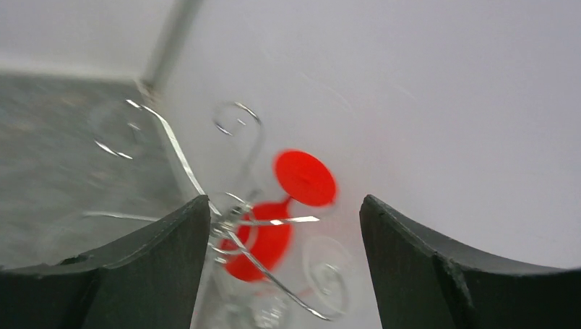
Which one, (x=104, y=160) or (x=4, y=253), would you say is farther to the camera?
(x=104, y=160)

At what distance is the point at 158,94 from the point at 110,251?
71.0 cm

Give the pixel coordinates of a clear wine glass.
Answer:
(328, 274)

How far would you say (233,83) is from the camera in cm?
55.3

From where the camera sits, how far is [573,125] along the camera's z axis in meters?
0.248

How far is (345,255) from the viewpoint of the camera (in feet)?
1.372

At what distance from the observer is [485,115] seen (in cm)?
28.9

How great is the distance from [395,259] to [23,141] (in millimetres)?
616

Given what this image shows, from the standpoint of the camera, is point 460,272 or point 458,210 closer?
point 460,272

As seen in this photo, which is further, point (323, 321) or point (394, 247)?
point (323, 321)

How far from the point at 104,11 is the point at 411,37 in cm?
53.6

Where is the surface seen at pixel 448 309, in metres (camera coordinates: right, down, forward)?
(0.035, 0.032, 0.068)

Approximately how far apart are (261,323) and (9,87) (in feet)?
1.948

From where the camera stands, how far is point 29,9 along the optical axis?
498mm

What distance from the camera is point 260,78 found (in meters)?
0.504

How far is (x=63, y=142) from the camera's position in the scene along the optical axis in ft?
1.755

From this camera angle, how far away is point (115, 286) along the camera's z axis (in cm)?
6.7

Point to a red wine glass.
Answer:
(267, 240)

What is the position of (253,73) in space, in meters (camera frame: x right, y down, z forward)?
(-0.061, -0.150, 0.514)

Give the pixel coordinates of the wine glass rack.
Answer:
[178, 151]
